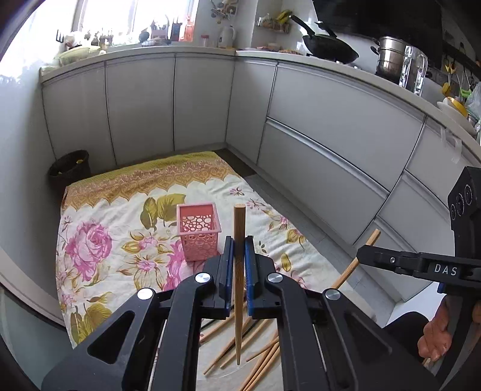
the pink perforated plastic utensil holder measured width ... 7 centimetres
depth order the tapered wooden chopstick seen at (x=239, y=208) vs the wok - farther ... the wok
